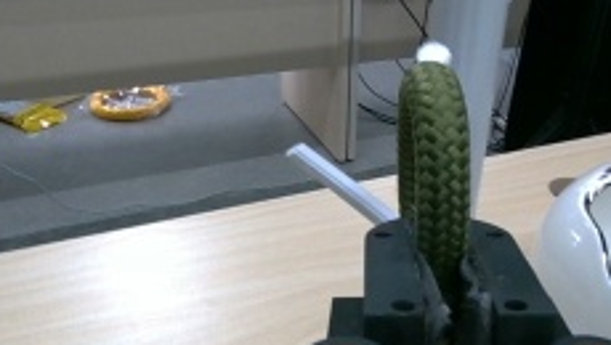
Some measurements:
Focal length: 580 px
**Question:** Along the viewing direction, how far away is the spot at pixel (431, 160)? Tell me briefly.
**Answer:** Roughly 9 centimetres from the viewpoint.

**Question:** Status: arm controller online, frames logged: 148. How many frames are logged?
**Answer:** The status shows 148 frames logged.

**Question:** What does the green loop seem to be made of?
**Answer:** Braided cord

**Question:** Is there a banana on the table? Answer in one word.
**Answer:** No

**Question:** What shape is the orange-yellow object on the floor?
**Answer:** It is shaped like a ring.

